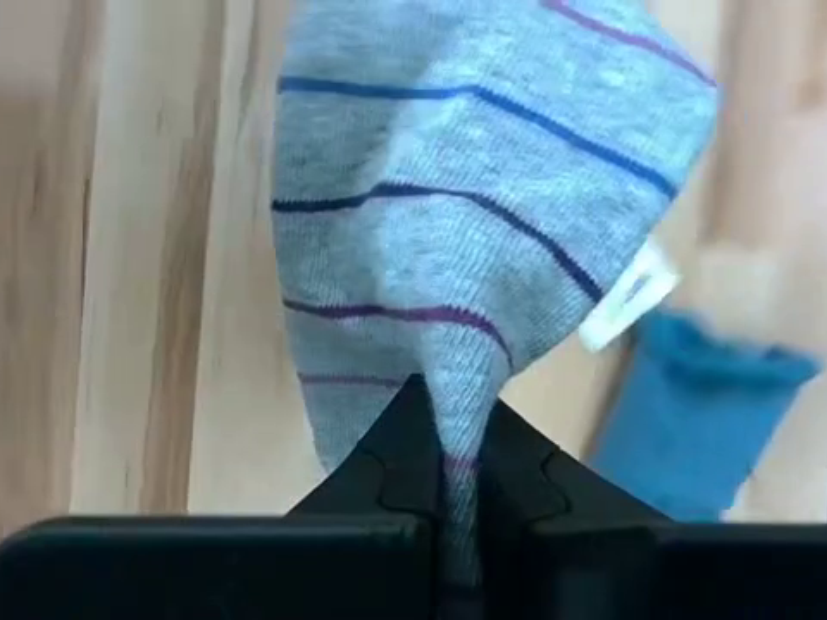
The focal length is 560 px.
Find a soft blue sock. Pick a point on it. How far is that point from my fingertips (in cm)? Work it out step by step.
Where the fingertips would meet: at (441, 414), depth ≈ 11.0 cm
Soft blue sock: at (708, 388), depth ≈ 23.4 cm
Forward = object depth − fingertip depth = 23.4 − 11.0 = 12.4 cm
Right of the fingertips ≈ 12.4 cm
Down from the fingertips ≈ 1.1 cm
Distance = √(forward² + right² + down²) = √(12.4² + 12.4² + 1.1²) = 17.6 cm
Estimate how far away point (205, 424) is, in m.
0.224
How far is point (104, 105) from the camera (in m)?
0.207
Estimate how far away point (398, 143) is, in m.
0.098
